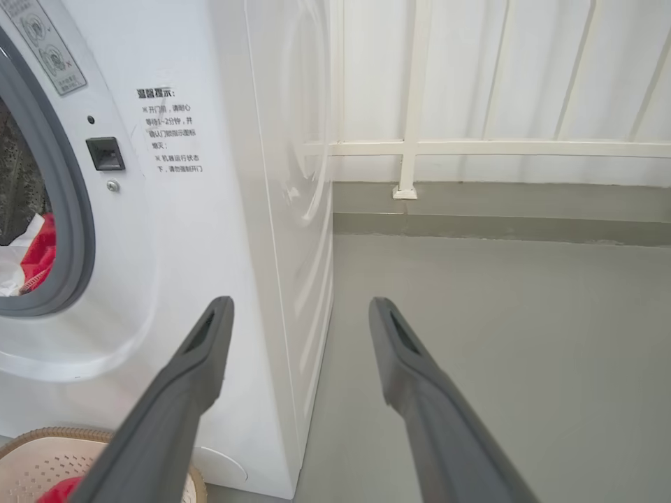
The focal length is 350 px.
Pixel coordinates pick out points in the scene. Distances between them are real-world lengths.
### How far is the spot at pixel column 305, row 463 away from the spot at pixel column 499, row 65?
Approximately 113.5 centimetres

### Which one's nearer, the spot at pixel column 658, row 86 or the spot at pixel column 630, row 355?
The spot at pixel column 630, row 355

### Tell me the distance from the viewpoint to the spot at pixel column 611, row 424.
Approximately 57.3 centimetres

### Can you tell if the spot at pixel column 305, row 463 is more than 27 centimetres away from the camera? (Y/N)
Y

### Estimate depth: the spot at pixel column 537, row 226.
Approximately 107.1 centimetres

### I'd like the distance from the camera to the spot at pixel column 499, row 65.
Approximately 106.1 centimetres

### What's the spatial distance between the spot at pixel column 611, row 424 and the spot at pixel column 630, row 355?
Approximately 19.7 centimetres

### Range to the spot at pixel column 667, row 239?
Approximately 104.1 centimetres

